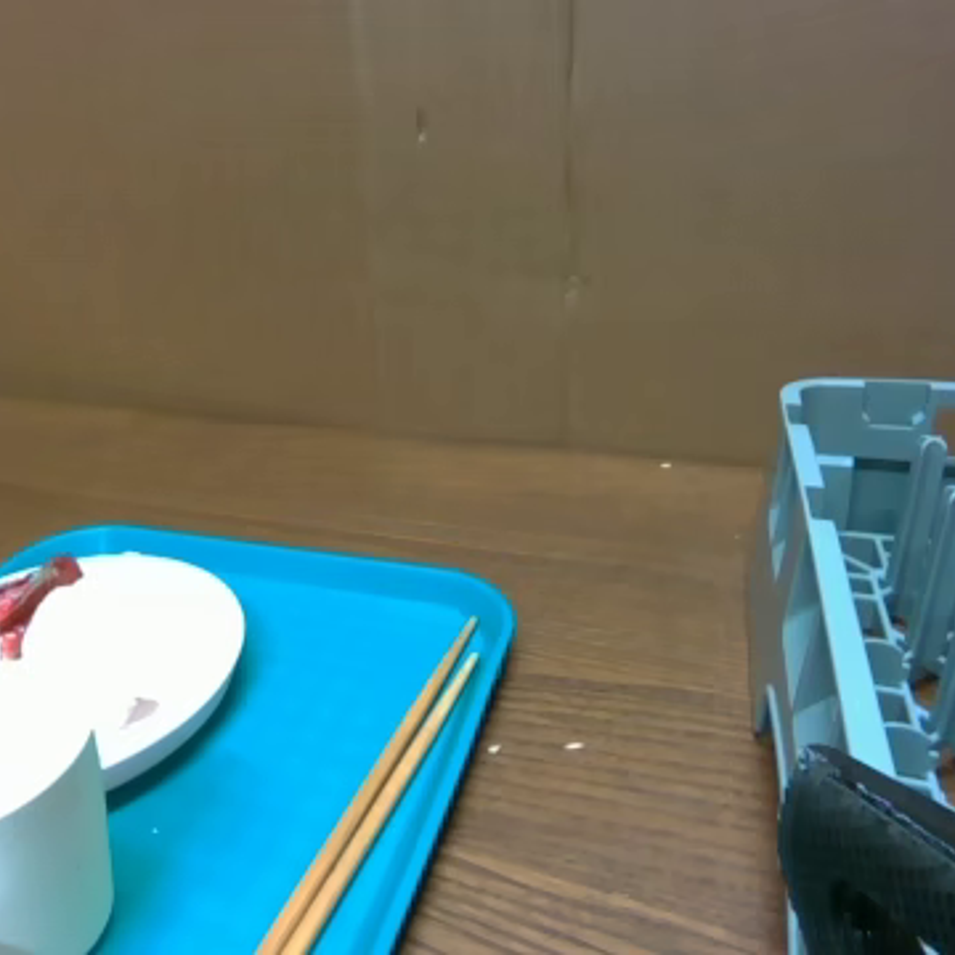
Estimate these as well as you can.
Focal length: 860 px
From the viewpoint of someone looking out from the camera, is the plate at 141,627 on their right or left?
left
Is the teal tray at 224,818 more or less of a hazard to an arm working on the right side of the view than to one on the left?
less
